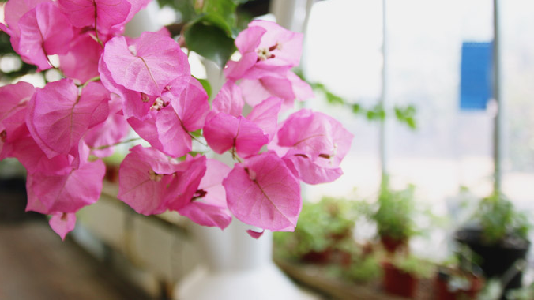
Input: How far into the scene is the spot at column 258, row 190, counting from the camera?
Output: The depth is 0.268 m.
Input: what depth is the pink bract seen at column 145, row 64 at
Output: It's roughly 0.261 m from the lens.
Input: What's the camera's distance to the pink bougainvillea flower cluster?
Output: That's 0.263 m.
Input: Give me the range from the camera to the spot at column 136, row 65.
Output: The camera is 0.261 m from the spot at column 136, row 65.
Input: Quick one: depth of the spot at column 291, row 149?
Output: The depth is 0.277 m.
